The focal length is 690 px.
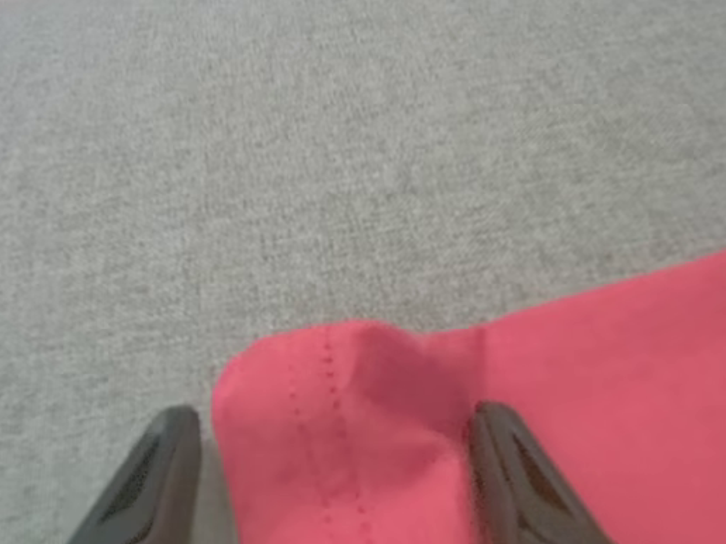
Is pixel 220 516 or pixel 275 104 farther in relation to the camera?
pixel 275 104

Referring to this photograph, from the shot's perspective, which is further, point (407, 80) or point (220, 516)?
point (407, 80)

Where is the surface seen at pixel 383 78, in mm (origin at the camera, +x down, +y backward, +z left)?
(-43, -164, -4)

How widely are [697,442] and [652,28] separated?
10.9cm

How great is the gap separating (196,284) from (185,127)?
5.0 cm

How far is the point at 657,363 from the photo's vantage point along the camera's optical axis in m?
0.105

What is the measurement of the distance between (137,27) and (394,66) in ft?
0.258

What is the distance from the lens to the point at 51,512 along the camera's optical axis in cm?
9.6

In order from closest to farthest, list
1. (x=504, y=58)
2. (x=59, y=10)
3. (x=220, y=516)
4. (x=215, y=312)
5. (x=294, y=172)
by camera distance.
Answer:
1. (x=220, y=516)
2. (x=215, y=312)
3. (x=294, y=172)
4. (x=504, y=58)
5. (x=59, y=10)

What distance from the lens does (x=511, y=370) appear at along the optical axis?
0.352 feet

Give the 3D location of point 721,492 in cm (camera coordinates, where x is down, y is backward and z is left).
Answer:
(3.0, -9.0, -4.8)

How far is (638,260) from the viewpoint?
0.119 metres

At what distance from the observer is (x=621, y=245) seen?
0.122m

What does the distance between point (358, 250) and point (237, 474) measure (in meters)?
0.048

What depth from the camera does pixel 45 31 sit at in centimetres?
20.3

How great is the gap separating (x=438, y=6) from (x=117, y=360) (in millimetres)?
125

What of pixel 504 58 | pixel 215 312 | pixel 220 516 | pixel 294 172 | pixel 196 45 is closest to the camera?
pixel 220 516

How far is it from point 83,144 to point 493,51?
3.77 inches

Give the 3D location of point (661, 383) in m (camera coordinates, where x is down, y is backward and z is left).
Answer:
(0.017, -0.103, -0.045)

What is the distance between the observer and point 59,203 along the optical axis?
144 millimetres

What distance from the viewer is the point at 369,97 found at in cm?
15.9

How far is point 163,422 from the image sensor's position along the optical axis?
96mm
